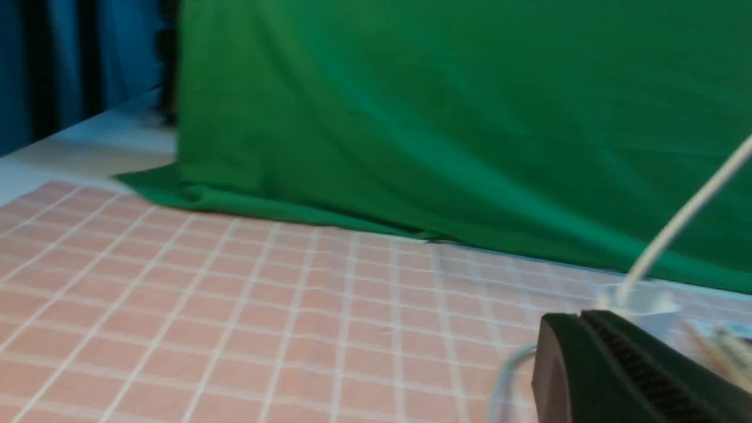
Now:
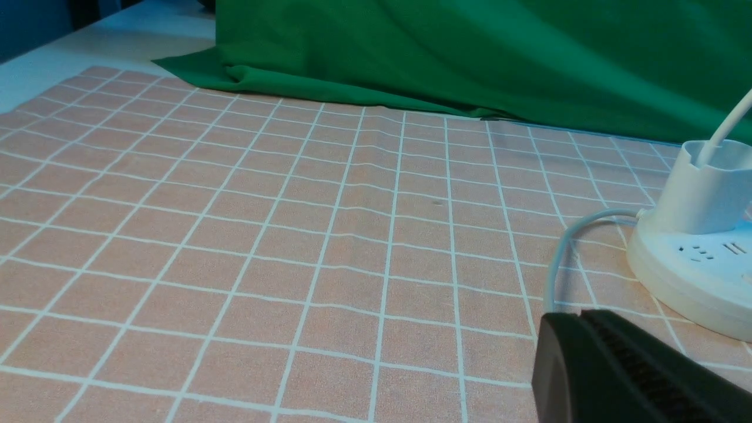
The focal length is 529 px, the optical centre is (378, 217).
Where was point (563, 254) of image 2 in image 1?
[501, 386]
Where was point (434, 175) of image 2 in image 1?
[381, 301]
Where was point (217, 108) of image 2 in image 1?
[173, 227]
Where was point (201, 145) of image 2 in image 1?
[157, 266]
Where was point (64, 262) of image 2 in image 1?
[14, 394]
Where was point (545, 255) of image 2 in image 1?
[484, 388]
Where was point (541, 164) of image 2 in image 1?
[482, 290]
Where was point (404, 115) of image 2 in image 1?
[354, 236]
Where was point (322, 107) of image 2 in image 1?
[276, 227]
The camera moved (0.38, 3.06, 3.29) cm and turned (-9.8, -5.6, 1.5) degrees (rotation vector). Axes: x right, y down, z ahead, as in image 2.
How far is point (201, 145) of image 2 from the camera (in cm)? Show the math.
In image 1: (157, 266)
Lens distortion: small
Corrected for the turn = (157, 266) rotated by (9.8, 5.6, -1.5) degrees = (216, 180)
Shift in y = 180 - 145 = 35 px
Pixels from centre = 180 - 217 = -37 px
Depth = (focal length * move down - pixels from centre * move ahead) / shift = (529 * 3.06 - (-37) * 3.29) / 35 = (1618.74 - (-121.73)) / 35 = 1740.47 / 35 = 49.7 cm
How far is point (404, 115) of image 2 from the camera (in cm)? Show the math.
In image 1: (354, 236)
Lens distortion: small
Corrected for the turn = (354, 236) rotated by (9.8, 5.6, -1.5) degrees = (405, 145)
Shift in y = 145 - 115 = 30 px
Pixels from centre = 145 - 217 = -72 px
Depth = (focal length * move down - pixels from centre * move ahead) / shift = (529 * 3.06 - (-72) * 3.29) / 30 = (1618.74 - (-236.88)) / 30 = 1855.62 / 30 = 61.9 cm
